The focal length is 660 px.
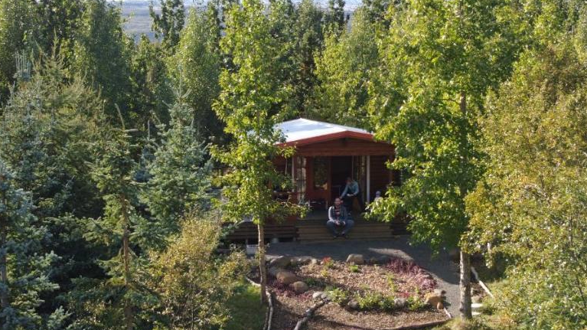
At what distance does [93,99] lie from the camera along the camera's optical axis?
2735cm

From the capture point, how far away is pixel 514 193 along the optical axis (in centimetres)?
1303

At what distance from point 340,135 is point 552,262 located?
14.4m

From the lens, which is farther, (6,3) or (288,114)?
(6,3)

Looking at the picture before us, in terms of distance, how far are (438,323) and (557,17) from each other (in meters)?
20.6

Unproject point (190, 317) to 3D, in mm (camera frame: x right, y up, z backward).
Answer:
(-2237, -3309, -14244)

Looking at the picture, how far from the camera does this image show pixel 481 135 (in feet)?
55.8

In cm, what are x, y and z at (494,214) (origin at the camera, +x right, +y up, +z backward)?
(415, -102, -1384)

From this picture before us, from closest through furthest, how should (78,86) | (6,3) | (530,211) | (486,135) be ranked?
(530,211), (486,135), (78,86), (6,3)

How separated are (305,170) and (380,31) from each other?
10.3 metres

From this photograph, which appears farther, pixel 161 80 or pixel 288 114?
pixel 161 80

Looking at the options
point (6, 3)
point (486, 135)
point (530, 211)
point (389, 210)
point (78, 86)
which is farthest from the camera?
point (6, 3)

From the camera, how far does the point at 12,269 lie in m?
12.9

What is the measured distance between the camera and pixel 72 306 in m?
13.2

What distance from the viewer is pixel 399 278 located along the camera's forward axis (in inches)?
836

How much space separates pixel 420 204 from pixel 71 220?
28.7 ft

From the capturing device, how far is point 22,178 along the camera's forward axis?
16.6 metres

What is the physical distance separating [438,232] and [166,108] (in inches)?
958

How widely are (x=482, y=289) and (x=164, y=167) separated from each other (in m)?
10.5

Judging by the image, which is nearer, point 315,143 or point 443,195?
point 443,195

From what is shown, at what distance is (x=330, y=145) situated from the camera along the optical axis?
2569cm

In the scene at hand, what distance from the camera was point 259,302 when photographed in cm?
1980

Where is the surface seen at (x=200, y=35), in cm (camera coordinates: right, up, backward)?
(-590, 816, -4094)
